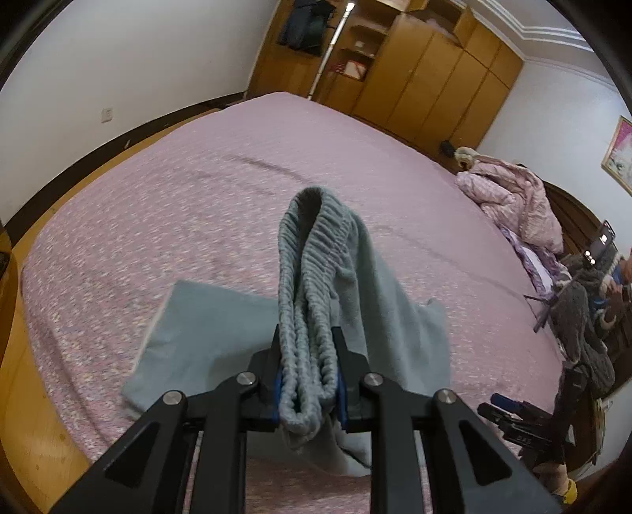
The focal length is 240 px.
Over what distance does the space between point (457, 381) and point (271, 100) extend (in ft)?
4.252

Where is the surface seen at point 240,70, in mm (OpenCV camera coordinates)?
(-872, -2609, 2310)

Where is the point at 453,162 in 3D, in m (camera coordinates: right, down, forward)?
(1.996, -1.448, 2.635)

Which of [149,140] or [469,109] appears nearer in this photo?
[149,140]

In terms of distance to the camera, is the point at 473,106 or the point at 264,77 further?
the point at 264,77

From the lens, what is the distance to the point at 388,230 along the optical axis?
468mm

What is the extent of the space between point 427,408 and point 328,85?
3.595 metres

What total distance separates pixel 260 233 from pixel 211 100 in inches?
106.34

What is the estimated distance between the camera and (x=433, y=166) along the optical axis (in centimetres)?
138.1

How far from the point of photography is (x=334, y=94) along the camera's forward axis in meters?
2.639

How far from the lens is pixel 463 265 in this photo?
0.522 metres

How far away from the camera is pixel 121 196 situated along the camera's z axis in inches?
10.87

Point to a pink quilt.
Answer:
[517,198]

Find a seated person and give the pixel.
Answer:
[604, 293]

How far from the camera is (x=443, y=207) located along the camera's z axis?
2.505 ft

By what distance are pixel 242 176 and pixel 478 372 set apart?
0.543 metres

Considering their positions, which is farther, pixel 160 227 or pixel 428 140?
pixel 428 140

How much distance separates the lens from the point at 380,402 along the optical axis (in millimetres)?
64

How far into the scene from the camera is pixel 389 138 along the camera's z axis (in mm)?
1365
